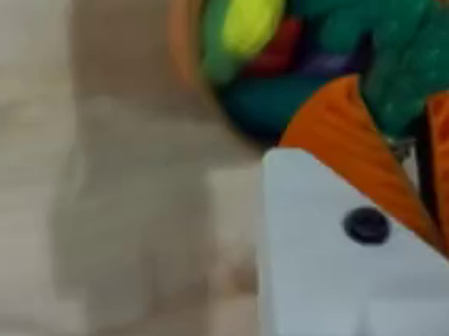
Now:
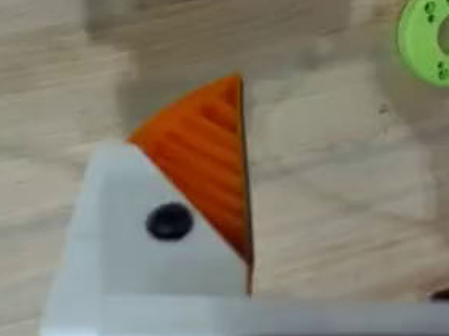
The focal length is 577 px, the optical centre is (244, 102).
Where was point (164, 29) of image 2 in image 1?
out of view
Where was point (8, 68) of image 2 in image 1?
out of view
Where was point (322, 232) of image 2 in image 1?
out of view
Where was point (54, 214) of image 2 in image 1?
out of view
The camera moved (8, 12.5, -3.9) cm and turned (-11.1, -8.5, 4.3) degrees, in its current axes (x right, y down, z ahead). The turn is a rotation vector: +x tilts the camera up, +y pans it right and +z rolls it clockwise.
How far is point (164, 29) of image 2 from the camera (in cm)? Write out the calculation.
Same point in image 1: out of view, so can't triangulate
Depth: about 41.3 cm
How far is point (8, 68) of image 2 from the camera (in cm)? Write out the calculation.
Same point in image 1: out of view, so can't triangulate
Depth: about 39.5 cm
